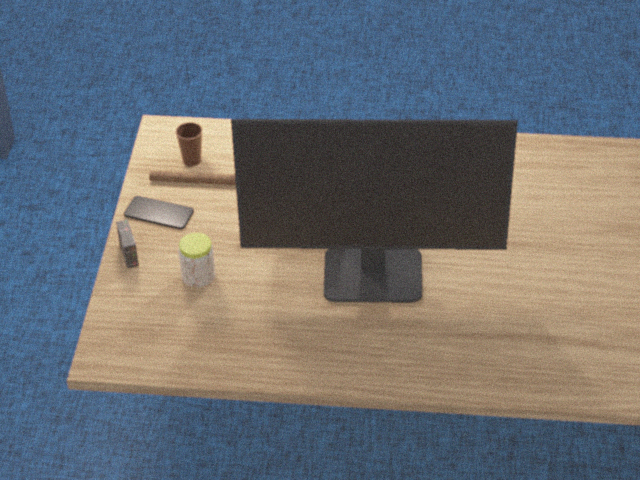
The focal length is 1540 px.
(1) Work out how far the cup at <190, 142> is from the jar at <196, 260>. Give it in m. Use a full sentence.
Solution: The vector from the cup at <190, 142> to the jar at <196, 260> has a length of 0.41 m.
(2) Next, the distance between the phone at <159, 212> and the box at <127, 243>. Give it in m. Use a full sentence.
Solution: The straight-line distance between the phone at <159, 212> and the box at <127, 243> is 0.19 m.
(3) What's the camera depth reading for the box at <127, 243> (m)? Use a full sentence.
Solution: The distance between the lens and the box at <127, 243> is 3.45 m.
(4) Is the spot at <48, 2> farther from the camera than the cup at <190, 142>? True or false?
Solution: true
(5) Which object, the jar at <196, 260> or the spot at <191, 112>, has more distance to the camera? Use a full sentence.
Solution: Between the jar at <196, 260> and the spot at <191, 112>, the one lying at greater depth is the spot at <191, 112>.
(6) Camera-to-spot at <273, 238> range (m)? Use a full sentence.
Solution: Along the camera's viewing axis, the spot at <273, 238> is 3.38 m out.
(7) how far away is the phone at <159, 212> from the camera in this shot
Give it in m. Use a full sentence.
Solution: The distance from the camera to the phone at <159, 212> is 3.61 m.
